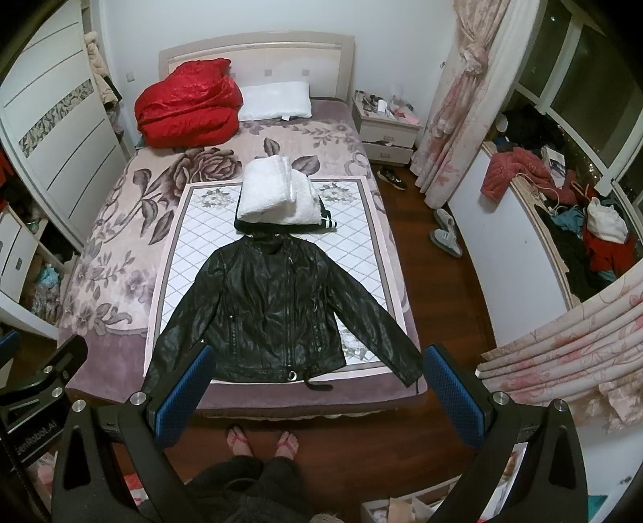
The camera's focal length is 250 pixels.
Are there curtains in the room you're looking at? Yes, there are curtains by the window on the right.
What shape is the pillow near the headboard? Roughly rectangular.
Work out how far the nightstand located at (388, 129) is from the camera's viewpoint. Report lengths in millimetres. It's about 1563 millimetres away.
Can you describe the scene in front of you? I'm looking down at a bedroom with a floral-covered bed, where a dark jacket is laid out flat near the foot. A nightstand and shoes are beside the bed, and clothes are piled by the window on the right. Someone wearing sandals is standing at the foot of the bed, and gripper parts show at the bottom of my view.
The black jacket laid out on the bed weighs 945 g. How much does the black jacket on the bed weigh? The black jacket weighs 945 g.
